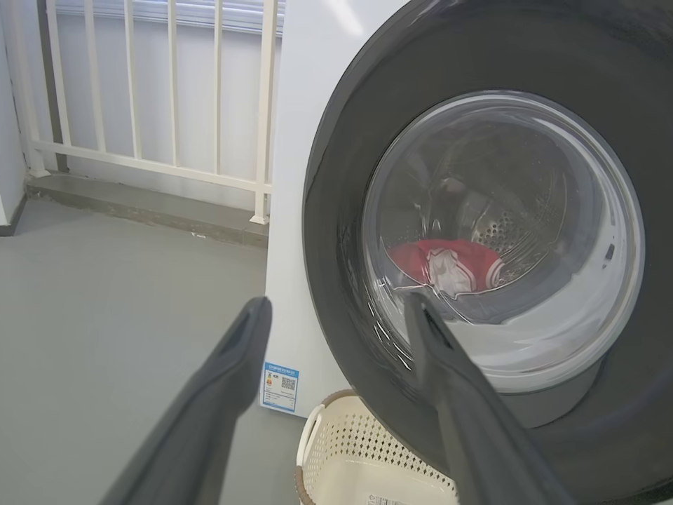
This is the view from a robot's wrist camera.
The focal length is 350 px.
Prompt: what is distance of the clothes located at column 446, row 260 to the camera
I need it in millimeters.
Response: 572 mm or so.

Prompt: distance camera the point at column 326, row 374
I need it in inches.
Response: Estimated at 22.7 in.

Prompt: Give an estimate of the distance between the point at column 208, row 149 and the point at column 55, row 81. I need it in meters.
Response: ~0.589 m

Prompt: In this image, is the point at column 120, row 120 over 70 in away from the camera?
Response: nope

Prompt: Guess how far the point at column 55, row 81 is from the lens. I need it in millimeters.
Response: About 1152 mm from the camera.

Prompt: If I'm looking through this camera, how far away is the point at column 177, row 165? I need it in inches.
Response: Looks like 48.2 in.

